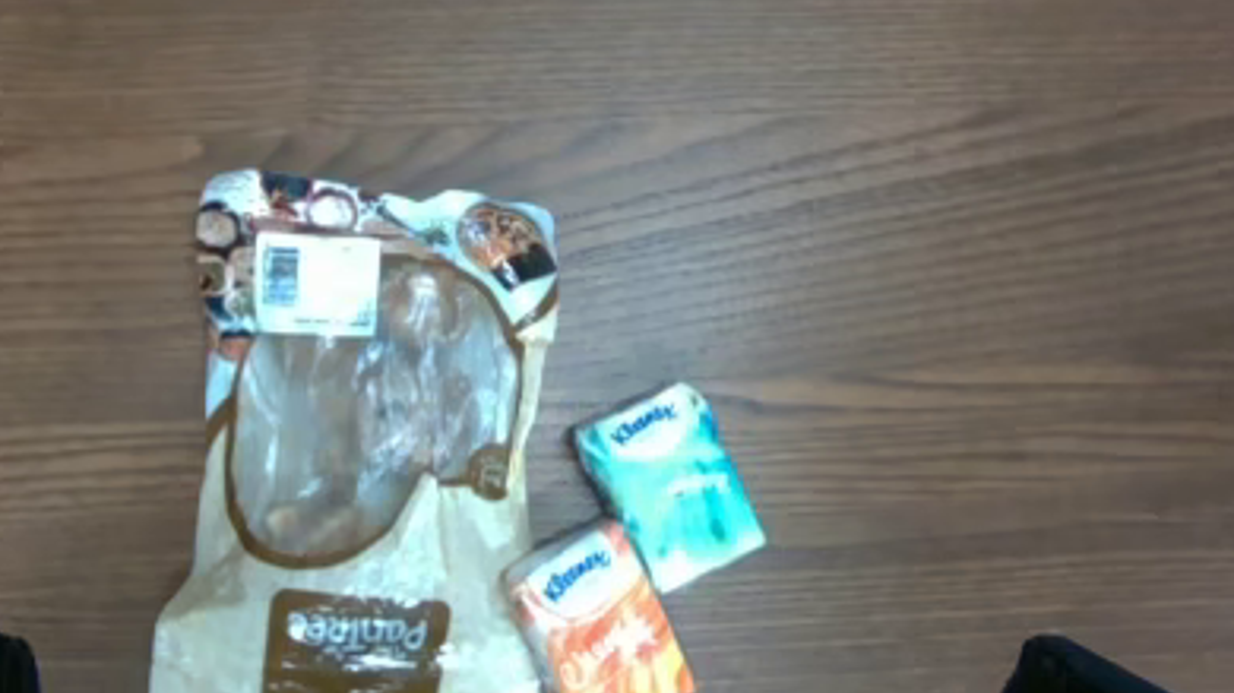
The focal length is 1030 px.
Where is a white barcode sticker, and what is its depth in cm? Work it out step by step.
Location: (314, 267)
Edges: (257, 281), (377, 289)
Size in pixels = sqrt((377 - 257)^2 + (289 - 281)^2) = 120 px
Real size ≈ 4.7 cm
Depth = focal length * real size / size in pixels = 1030 * 4.7 / 120 = 40.3 cm
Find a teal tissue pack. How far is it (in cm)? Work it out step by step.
Location: (653, 454)
Edges: (633, 405), (704, 571)
Size in pixels = sqrt((704 - 633)^2 + (571 - 405)^2) = 181 px
Real size ≈ 7.2 cm
Depth = focal length * real size / size in pixels = 1030 * 7.2 / 181 = 41.0 cm
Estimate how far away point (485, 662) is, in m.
0.408
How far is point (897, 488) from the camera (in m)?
0.450
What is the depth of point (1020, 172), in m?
0.475
